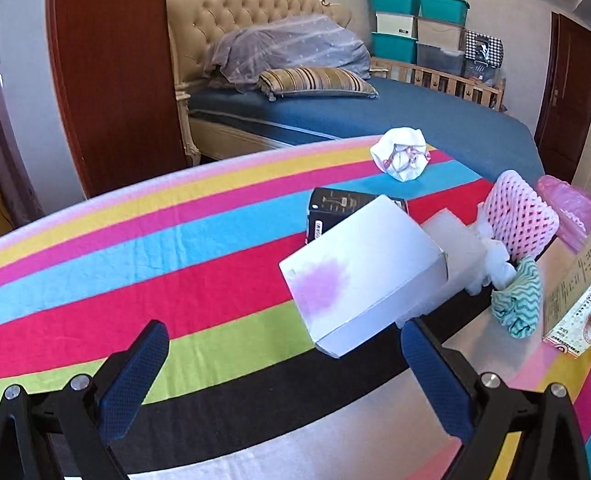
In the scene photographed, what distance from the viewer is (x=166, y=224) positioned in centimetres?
28.0

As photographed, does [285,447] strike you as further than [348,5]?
No

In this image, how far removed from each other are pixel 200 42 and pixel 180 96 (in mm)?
488

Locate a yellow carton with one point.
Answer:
(585, 295)

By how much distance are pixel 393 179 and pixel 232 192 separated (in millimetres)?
208

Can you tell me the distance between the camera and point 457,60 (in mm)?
2263

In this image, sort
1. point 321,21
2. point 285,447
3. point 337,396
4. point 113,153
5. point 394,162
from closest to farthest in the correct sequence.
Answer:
point 285,447
point 337,396
point 394,162
point 113,153
point 321,21

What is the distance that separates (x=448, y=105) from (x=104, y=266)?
6.048ft

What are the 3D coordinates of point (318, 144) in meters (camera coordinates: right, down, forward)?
(0.037, -0.151, 0.432)

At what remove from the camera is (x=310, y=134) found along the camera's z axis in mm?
1124

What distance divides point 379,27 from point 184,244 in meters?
3.702

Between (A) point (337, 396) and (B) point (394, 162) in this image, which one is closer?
(A) point (337, 396)

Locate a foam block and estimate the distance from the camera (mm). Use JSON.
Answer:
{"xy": [452, 244], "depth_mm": 181}

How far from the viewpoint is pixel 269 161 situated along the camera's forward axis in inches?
15.27

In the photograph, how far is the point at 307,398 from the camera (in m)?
0.151

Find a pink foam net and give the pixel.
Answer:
[519, 217]

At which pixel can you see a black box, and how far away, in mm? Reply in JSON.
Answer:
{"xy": [333, 208], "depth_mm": 232}

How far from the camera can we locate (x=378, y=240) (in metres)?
0.166

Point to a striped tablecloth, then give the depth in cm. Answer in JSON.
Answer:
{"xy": [149, 263], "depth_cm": 23.6}

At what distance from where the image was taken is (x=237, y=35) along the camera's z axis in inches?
50.81

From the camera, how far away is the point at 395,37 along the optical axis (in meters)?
2.589

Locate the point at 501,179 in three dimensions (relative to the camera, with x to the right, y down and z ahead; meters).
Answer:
(0.223, -0.066, 0.243)

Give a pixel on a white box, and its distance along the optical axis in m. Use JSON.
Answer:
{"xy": [360, 274], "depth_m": 0.161}
